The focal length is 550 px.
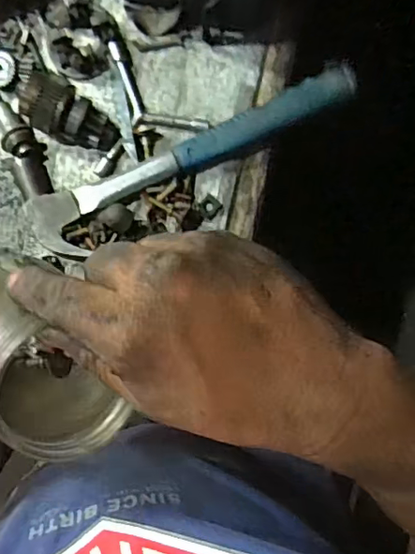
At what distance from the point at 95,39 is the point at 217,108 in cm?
14.1

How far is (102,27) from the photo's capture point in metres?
0.56

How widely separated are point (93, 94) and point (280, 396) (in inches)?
17.59

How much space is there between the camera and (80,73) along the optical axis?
577 mm

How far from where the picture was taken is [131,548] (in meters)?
0.28

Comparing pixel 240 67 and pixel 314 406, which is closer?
pixel 314 406

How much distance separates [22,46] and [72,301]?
1.456 ft

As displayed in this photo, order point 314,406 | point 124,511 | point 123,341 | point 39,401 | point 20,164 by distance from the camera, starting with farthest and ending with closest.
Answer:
1. point 20,164
2. point 39,401
3. point 124,511
4. point 314,406
5. point 123,341

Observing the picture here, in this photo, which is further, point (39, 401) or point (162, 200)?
point (162, 200)

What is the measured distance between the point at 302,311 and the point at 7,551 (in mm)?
215

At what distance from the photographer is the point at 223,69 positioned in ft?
1.92

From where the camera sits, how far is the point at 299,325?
0.771 ft

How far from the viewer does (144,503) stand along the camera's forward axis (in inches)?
12.28

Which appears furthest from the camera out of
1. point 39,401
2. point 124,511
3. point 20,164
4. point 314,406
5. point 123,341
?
point 20,164

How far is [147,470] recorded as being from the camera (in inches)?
13.91

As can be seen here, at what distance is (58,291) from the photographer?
23.5 centimetres

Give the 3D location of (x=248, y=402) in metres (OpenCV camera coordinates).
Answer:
(0.016, 0.052, 0.224)

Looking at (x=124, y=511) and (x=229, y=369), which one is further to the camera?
(x=124, y=511)

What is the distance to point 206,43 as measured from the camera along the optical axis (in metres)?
0.59

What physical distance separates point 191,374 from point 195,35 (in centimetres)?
46.2

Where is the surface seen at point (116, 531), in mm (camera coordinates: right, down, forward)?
(-51, 144, 293)

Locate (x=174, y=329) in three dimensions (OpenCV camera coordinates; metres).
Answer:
(-0.013, 0.021, 0.212)
